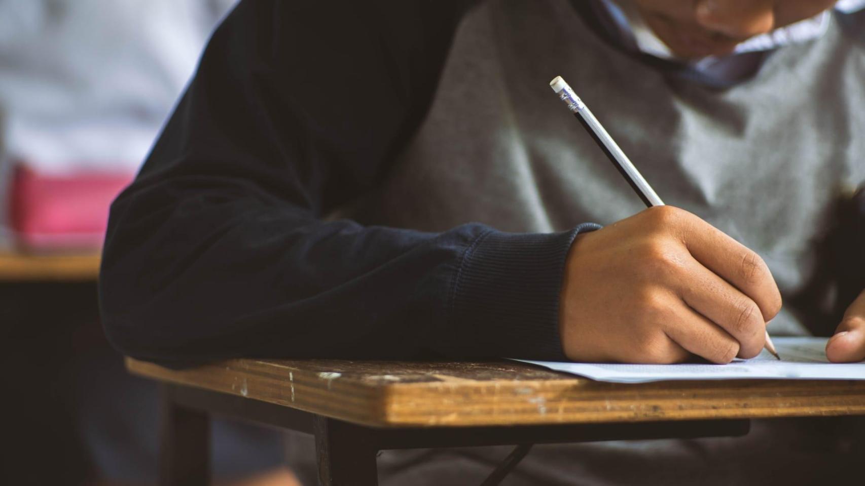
What does the pencil measure across, in inches?
0.3 in
How far back from the lens is the ribbed cuff?
a: 15.1 in
b: 6.7 in
c: 10.1 in
d: 22.5 in
d
